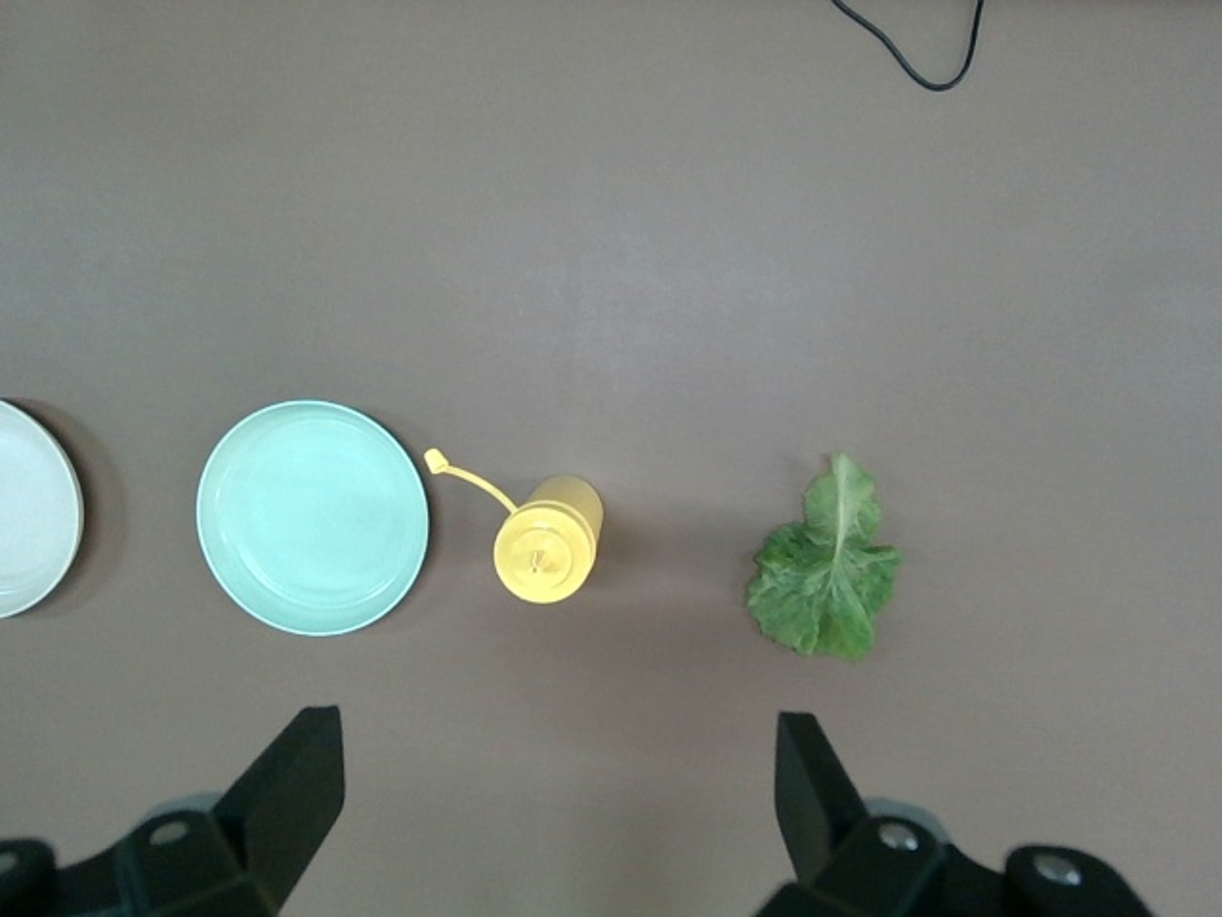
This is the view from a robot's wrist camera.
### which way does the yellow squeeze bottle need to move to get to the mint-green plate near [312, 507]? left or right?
left

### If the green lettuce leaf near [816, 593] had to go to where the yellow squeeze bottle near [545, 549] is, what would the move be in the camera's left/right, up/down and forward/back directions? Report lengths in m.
0.207 metres to the left, 0.054 metres up and 0.153 metres back

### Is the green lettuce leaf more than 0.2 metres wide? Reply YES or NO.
NO

